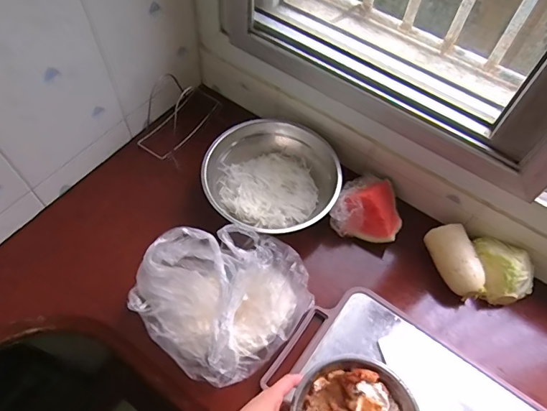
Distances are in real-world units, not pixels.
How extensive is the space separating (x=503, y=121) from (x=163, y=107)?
581 mm

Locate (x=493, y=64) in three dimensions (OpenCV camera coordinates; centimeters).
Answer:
(41.8, -26.8, 78.4)

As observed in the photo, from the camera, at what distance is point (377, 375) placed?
537 millimetres

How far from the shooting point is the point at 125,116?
29.71 inches

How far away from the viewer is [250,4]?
66.6 centimetres

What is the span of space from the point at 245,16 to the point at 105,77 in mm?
250

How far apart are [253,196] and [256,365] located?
0.28m

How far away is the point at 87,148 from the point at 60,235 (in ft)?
0.51

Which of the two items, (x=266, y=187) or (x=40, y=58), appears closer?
(x=40, y=58)

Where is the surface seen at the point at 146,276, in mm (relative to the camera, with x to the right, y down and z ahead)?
(-181, 101, 590)

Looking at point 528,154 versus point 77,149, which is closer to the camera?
point 528,154

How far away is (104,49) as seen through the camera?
0.64 meters

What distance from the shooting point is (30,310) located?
624mm

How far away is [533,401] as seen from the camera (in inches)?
22.86

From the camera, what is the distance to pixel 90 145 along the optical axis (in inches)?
28.43

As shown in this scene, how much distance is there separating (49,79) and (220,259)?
0.36 meters

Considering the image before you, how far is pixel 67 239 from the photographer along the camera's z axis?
0.67 m

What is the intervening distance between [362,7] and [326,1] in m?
0.08

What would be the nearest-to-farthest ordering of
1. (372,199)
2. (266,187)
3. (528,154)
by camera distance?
(528,154)
(372,199)
(266,187)

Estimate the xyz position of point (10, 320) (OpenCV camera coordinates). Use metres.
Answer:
(-0.391, 0.170, 0.614)

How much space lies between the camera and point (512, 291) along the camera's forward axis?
62.8 cm

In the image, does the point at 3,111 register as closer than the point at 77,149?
Yes

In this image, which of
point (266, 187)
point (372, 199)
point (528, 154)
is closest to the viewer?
point (528, 154)
